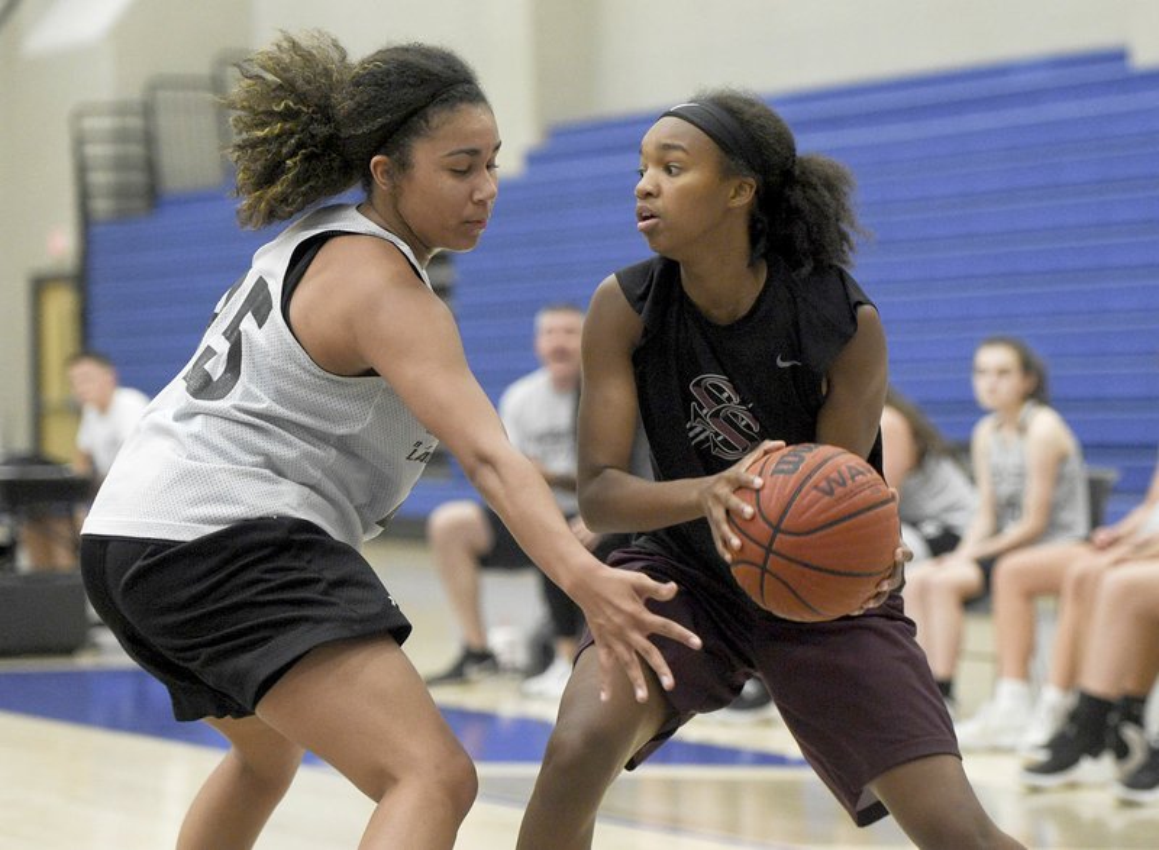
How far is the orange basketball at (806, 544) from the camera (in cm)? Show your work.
Edges: (816, 443), (816, 622)
Real size ≈ 26.3 cm
Apparent size = 622 - 443 = 179 px
Focal length ≈ 3280 px
Depth = focal length · real size / apparent size = 3280 · 26.3 / 179 = 481.9 cm
